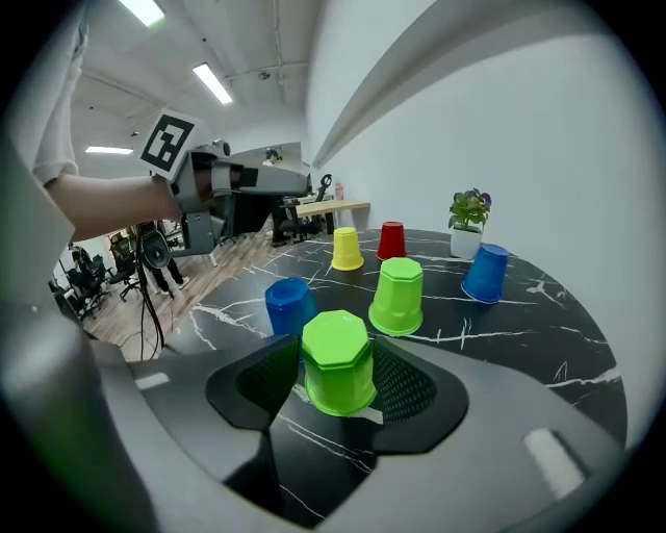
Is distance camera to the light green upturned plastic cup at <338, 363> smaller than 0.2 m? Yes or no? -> Yes.
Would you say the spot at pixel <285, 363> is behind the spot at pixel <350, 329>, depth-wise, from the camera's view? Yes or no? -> No.
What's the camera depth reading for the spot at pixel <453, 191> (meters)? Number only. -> 0.495
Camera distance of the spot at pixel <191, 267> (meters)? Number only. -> 2.379
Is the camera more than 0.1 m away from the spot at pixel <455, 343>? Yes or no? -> Yes.
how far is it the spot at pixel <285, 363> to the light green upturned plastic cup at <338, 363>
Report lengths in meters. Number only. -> 0.031
